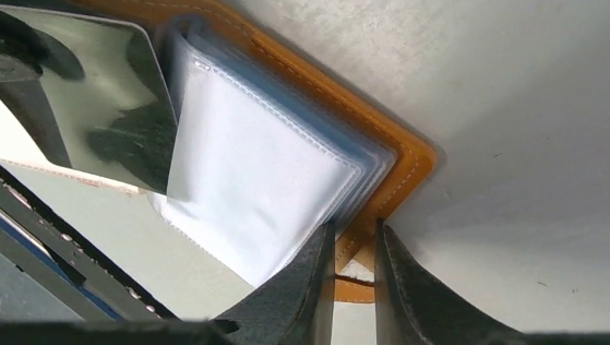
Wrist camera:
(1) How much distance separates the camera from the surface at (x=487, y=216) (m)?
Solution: 0.126
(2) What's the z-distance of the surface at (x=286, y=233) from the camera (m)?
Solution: 0.154
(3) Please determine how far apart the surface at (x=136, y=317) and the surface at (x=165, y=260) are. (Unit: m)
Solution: 0.107
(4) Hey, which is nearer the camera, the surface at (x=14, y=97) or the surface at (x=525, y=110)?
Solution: surface at (x=525, y=110)
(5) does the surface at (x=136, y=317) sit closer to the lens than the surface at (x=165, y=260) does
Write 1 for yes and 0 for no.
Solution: 0
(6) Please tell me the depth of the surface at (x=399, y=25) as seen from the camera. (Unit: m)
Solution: 0.104
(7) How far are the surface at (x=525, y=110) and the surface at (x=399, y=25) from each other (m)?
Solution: 0.034
